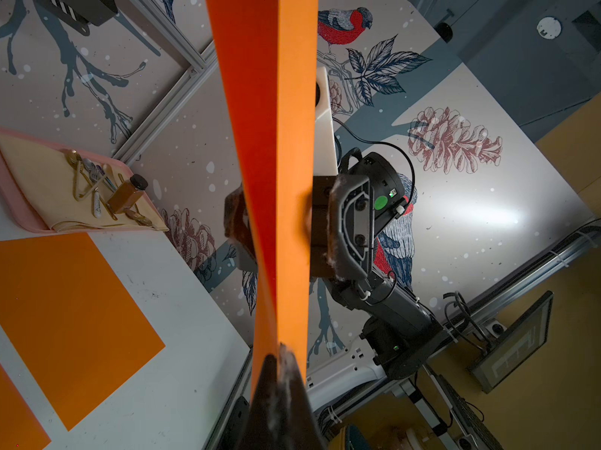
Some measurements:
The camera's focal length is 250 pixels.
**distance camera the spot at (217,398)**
It's roughly 21.8 in from the lens.

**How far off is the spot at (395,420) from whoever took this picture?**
33.6 in or so.

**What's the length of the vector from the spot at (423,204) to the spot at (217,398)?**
They're about 27.6 in apart.

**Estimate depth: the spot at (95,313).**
Close to 17.1 in.

